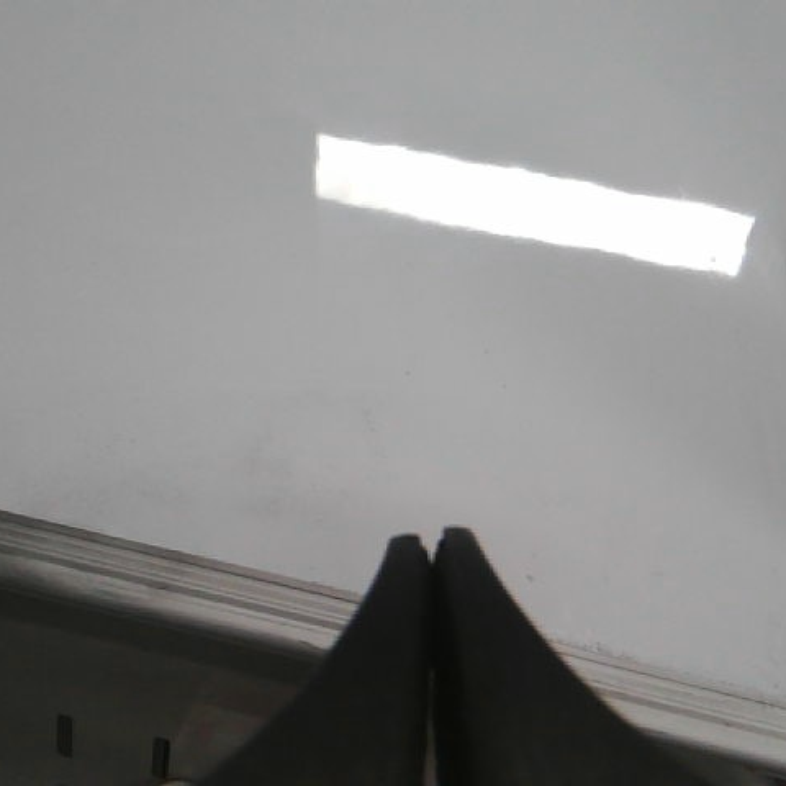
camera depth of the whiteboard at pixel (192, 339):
26.0 centimeters
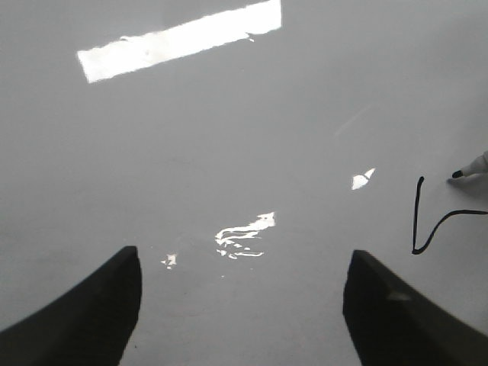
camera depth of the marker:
27.9 centimeters
